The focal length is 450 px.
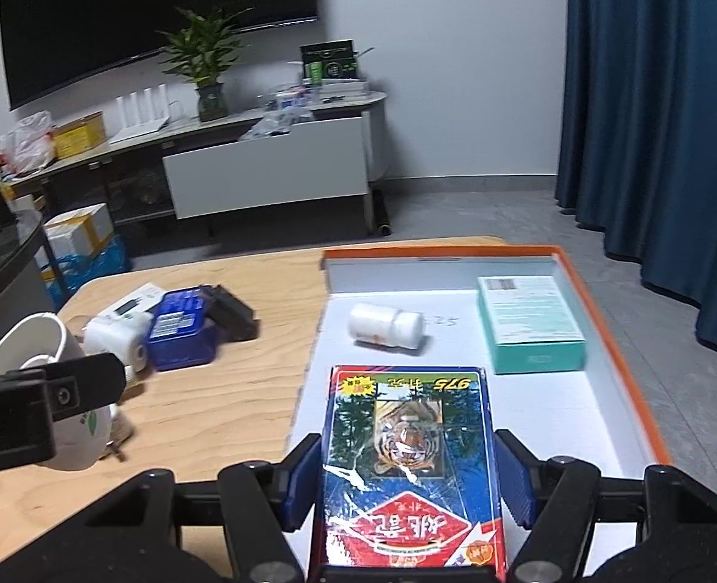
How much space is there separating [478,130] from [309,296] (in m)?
1.33

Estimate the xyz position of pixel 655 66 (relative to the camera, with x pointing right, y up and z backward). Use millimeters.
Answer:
(708, 585, -859)

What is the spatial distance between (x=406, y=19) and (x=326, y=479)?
1556mm

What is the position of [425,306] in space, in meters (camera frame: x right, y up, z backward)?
(0.057, -0.013, -0.390)

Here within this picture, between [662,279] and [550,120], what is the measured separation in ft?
2.59

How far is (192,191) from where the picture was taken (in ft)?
3.94

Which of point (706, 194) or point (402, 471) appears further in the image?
point (706, 194)

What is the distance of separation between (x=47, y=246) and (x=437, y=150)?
1.29 m

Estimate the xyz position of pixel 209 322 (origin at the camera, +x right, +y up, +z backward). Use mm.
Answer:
(-126, -24, -374)

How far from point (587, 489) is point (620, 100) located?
1366 mm

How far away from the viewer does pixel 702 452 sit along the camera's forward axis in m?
0.58

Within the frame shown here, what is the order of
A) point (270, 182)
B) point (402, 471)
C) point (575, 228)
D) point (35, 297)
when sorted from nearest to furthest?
1. point (402, 471)
2. point (35, 297)
3. point (270, 182)
4. point (575, 228)

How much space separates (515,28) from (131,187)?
137.1 centimetres

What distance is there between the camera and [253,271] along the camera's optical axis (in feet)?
1.61

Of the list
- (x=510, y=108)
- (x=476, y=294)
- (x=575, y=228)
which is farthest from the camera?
(x=510, y=108)

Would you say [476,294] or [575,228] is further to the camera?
[575,228]

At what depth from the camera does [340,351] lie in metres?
0.35

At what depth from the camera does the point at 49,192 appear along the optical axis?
1.28 m

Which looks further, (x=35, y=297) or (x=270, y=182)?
(x=270, y=182)

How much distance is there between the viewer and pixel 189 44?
116.3 cm

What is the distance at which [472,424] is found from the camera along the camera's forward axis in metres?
0.12

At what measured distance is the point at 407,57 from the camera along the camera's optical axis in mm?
1406

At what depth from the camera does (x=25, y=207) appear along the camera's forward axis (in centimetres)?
119.9
